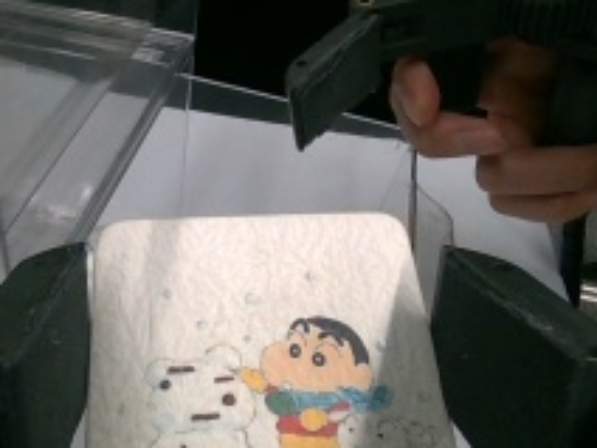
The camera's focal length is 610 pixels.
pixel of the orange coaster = can't see any orange coaster
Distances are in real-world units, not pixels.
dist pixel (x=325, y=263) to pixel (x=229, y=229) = 0.6 inches
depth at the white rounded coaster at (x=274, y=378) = 3.4 inches
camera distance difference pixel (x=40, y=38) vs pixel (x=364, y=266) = 0.9 inches
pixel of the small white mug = not found
